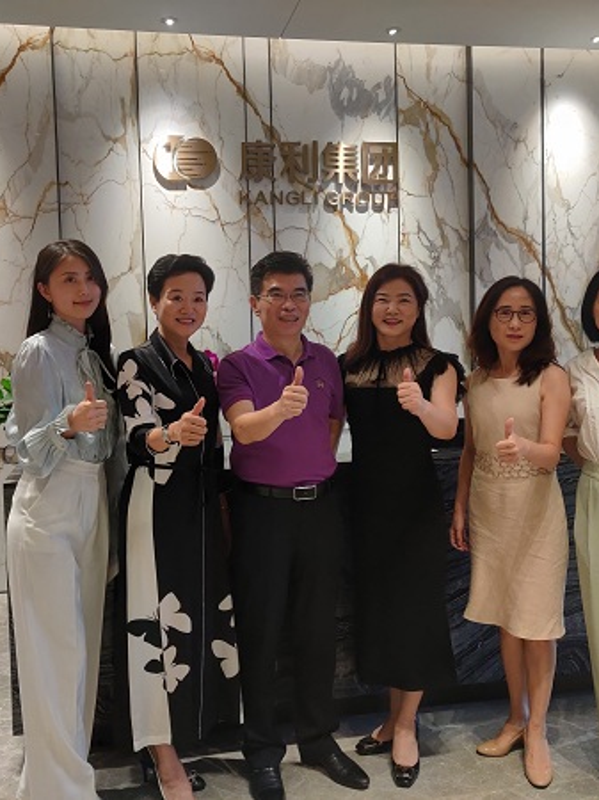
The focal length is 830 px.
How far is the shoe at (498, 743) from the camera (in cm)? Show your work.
Edge pixels: (484, 757), (523, 727)
True size parallel to the image plane ≈ 17.0 cm
Size in pixels = √((523 - 484)² + (757 - 727)²) = 49 px
Distance from the camera = focal length · true size / size in pixels = 830 · 17.0 / 49 = 288.0 cm
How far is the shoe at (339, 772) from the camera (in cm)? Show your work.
Edge pixels: (301, 751), (368, 788)
True size parallel to the image plane ≈ 25.5 cm
Size in pixels = √((368 - 301)² + (788 - 751)²) = 77 px
Distance from the camera = focal length · true size / size in pixels = 830 · 25.5 / 77 = 274.9 cm
